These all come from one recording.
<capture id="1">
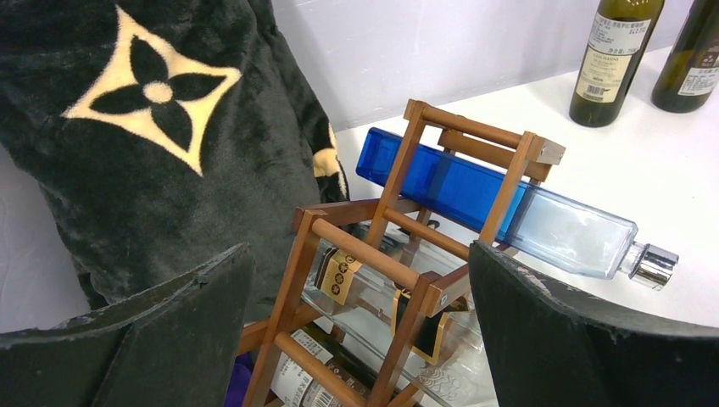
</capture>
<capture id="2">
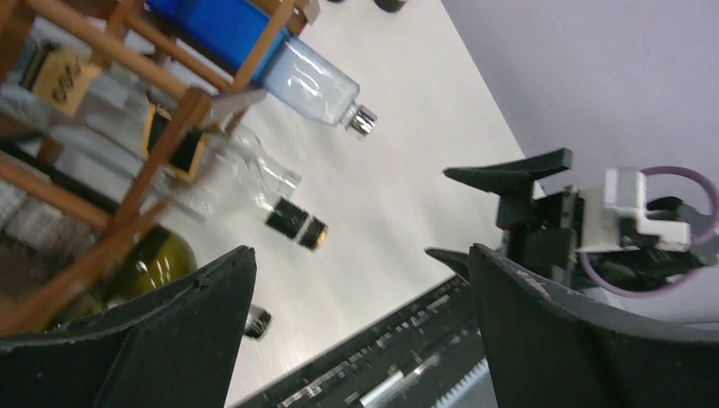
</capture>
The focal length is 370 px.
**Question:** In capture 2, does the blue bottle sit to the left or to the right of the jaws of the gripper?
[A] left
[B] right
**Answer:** A

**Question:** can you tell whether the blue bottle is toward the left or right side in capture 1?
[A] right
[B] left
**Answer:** A

